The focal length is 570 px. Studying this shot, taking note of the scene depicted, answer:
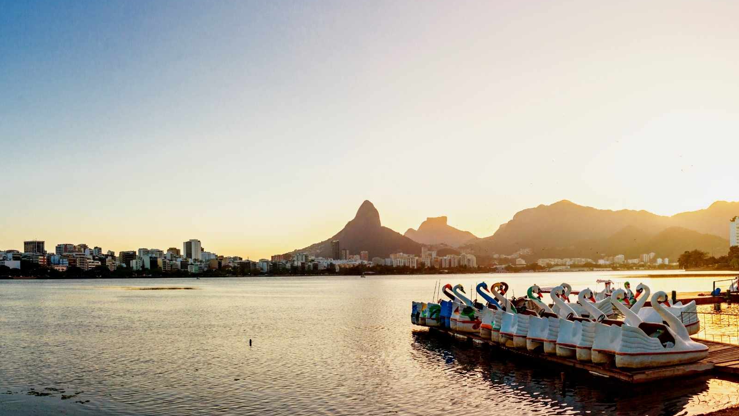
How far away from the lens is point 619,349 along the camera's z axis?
23.9 meters

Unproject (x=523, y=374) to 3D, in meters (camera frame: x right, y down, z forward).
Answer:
(7.46, 8.04, 27.77)

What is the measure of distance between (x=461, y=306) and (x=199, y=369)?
19.6m

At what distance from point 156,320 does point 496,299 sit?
3773 cm

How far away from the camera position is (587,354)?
1037 inches

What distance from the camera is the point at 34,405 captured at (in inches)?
885

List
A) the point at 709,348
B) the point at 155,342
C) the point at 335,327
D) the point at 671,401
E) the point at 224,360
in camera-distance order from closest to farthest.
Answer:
the point at 671,401, the point at 709,348, the point at 224,360, the point at 155,342, the point at 335,327

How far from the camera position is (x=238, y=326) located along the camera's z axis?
53408 mm

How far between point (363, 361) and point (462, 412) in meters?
13.0

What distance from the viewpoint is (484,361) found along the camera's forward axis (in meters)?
32.0

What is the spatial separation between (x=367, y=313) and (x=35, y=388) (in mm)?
46417

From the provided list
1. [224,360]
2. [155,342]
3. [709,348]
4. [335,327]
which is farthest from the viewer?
[335,327]

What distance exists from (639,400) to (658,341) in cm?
401

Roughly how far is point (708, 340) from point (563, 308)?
25.6ft

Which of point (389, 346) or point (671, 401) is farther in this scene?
point (389, 346)

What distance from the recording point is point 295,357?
3475 cm

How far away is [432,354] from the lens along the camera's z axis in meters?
35.3

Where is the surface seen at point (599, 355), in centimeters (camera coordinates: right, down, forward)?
(1016, 652, 2533)

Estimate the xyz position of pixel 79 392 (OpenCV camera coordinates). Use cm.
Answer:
(-1260, 801, 2498)

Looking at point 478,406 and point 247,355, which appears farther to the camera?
point 247,355

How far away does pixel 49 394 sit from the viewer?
24.3m

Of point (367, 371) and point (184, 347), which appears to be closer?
point (367, 371)

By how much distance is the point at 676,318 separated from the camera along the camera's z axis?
83.0 feet
